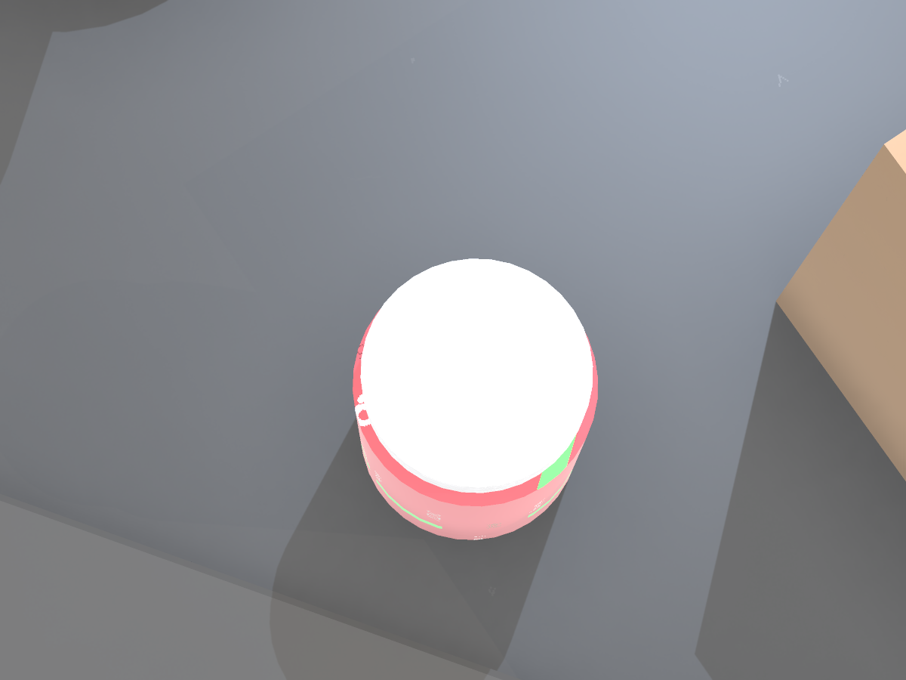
depth at the jar at (473, 397):
59.4 cm
depth at pixel (489, 250):
70.8 cm
depth at pixel (177, 674):
67.0 cm
depth at pixel (111, 533):
68.0 cm
depth at pixel (358, 672):
67.1 cm
depth at pixel (226, 647):
67.2 cm
depth reading for pixel (527, 298):
60.0 cm
